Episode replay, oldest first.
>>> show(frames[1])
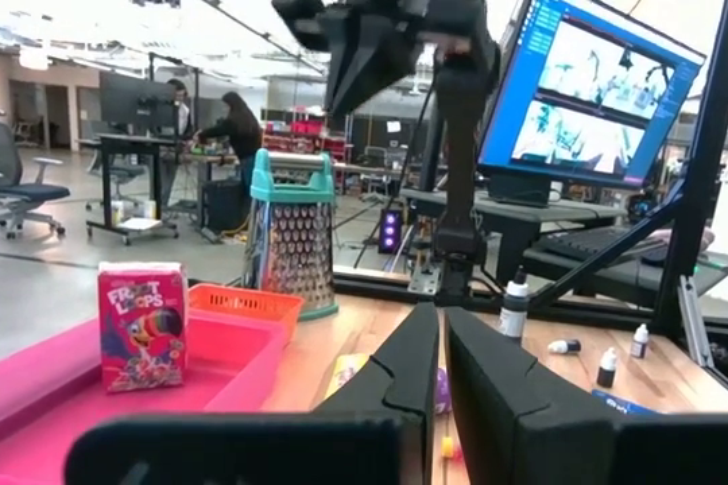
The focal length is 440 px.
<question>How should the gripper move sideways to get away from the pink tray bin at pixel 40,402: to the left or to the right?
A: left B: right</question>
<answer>B: right</answer>
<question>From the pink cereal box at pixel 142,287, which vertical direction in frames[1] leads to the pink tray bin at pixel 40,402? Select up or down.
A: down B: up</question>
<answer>A: down</answer>
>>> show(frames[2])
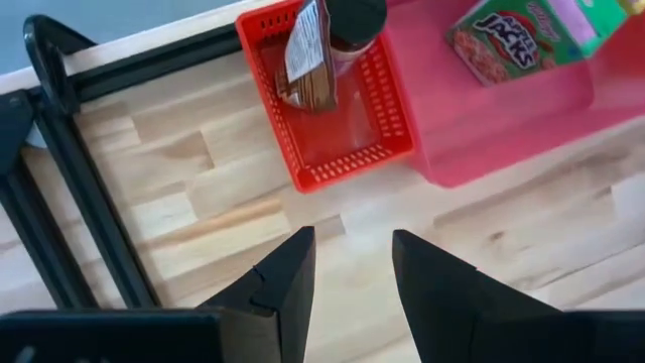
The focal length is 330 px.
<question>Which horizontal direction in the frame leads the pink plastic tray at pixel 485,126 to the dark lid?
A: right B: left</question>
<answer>B: left</answer>
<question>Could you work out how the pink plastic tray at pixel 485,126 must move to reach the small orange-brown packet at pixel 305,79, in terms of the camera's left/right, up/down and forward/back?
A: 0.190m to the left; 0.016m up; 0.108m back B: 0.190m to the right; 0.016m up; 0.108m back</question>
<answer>A: 0.190m to the left; 0.016m up; 0.108m back</answer>
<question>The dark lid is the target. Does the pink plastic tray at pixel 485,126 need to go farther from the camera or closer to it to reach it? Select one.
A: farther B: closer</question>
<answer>B: closer</answer>
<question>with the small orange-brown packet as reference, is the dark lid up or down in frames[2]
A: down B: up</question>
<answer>B: up</answer>
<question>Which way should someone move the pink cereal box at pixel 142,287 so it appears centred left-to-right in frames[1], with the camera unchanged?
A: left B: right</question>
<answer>B: right</answer>
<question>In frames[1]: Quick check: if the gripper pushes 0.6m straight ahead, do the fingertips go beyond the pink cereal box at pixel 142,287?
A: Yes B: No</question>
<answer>A: Yes</answer>
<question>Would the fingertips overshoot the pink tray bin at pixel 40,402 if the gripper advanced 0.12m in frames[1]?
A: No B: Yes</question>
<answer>A: No</answer>
